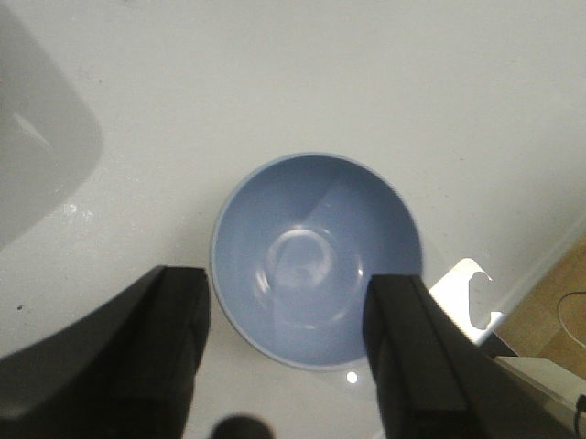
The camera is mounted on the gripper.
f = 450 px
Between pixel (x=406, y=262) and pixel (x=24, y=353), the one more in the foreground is pixel (x=24, y=353).
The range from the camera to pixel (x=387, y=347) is 9.2 cm.
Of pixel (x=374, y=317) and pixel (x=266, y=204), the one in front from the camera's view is pixel (x=374, y=317).
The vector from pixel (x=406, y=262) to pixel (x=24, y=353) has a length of 24.9 cm.
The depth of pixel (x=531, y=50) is 40.0 cm.
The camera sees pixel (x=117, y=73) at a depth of 37.4 cm.
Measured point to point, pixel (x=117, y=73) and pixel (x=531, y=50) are 35.8 cm apart.
